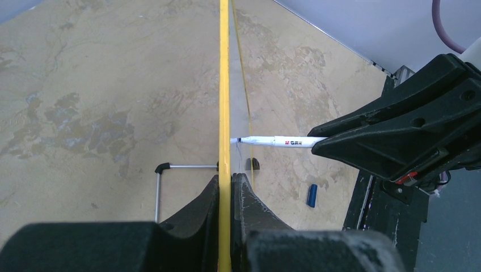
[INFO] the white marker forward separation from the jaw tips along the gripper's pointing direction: 0.06 metres
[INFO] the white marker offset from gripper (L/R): 0.03 metres right
